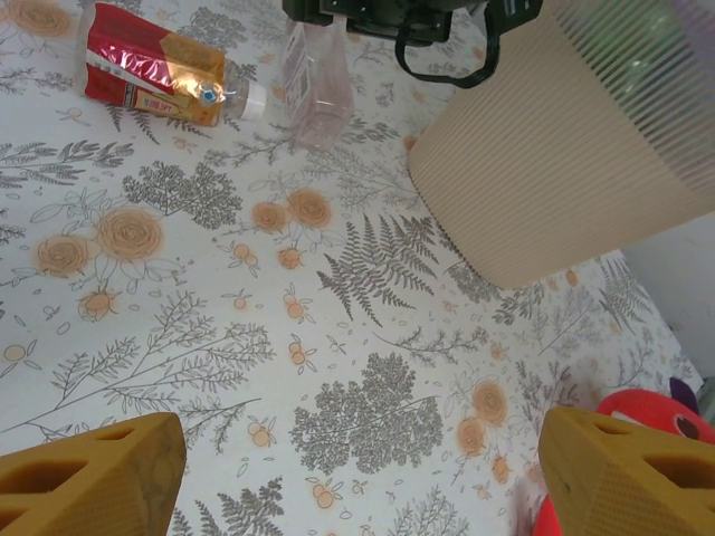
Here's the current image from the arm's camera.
For the jaws to point directly at the red-labelled bottle located at column 156, row 69, the camera frame direction is up.
From the end effector fingertips to the cream bin located at column 570, row 145 it is 32 cm.
Counting only the direction the gripper points, the red-labelled bottle located at column 156, row 69 is ahead of the jaw tips by 26 cm.
In the left-right direction, the red plush shark located at column 639, row 407 is displaced from the claw by 25 cm to the right.
Only counting the approach direction, the red plush shark located at column 639, row 407 is forward of the fingertip plane by 23 cm.
